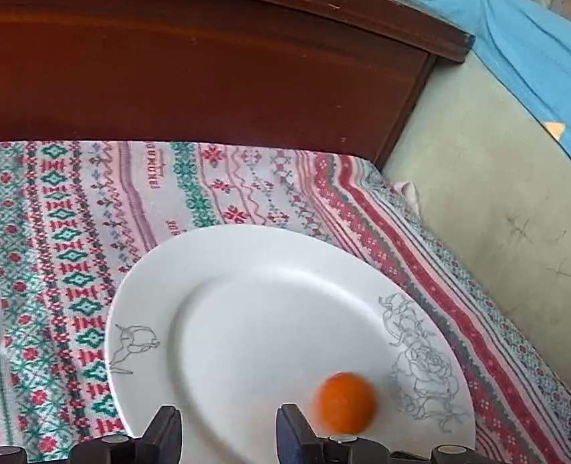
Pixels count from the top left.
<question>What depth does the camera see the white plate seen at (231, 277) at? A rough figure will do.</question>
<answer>~28 centimetres</answer>
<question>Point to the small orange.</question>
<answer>(344, 402)</answer>
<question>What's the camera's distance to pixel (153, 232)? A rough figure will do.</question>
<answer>~30 centimetres</answer>
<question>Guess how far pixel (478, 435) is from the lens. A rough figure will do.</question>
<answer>~26 centimetres</answer>
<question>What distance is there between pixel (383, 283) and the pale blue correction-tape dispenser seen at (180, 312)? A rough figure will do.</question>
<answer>Not in view</answer>
